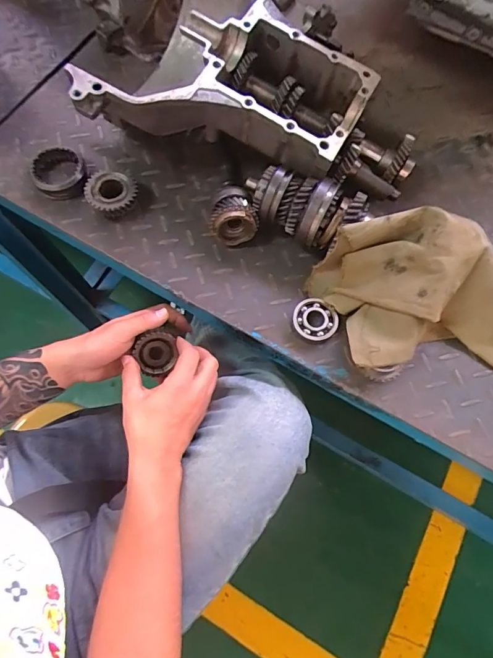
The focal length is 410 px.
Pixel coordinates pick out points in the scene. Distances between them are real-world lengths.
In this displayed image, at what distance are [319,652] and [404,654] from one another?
7.49 inches

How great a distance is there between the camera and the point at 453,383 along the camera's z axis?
1.489 ft

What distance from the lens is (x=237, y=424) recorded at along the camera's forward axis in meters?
0.437

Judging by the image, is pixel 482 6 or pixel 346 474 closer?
pixel 482 6

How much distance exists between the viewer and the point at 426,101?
602 millimetres

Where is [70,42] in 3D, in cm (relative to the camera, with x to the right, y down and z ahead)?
(-28.0, -45.4, 64.4)

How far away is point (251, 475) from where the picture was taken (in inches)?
16.67

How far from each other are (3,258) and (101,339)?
0.766 meters

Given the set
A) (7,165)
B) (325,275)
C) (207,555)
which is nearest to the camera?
(207,555)

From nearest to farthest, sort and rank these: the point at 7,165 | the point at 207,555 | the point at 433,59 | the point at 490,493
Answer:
the point at 207,555, the point at 7,165, the point at 433,59, the point at 490,493

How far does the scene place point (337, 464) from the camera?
1.028 metres

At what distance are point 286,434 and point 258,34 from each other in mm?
474

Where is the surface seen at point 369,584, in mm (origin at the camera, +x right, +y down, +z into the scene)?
(290, 602, 958)

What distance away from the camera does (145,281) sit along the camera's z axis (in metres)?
0.504

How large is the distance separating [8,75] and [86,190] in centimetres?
33.5

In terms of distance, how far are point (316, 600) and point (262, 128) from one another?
3.313 ft

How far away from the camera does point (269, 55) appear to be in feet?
1.686

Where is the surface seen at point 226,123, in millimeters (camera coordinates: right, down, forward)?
(-25, -255, 505)

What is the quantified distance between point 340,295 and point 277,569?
0.813 metres

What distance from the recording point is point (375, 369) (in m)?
0.429

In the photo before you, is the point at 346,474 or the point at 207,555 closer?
the point at 207,555

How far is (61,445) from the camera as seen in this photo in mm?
517
